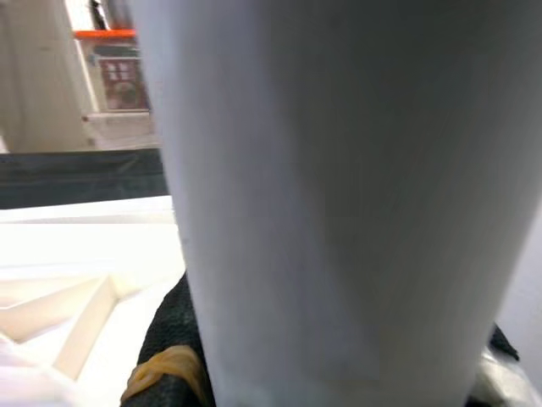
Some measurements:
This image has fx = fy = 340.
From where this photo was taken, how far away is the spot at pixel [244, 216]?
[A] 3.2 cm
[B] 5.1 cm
B
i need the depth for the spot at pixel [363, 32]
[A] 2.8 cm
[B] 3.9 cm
B
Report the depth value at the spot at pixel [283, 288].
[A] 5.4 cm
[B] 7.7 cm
A
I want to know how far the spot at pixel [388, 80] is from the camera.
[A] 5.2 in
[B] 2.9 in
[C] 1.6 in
C
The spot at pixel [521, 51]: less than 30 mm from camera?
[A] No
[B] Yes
A
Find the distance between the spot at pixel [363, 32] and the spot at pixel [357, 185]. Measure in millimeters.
18 mm
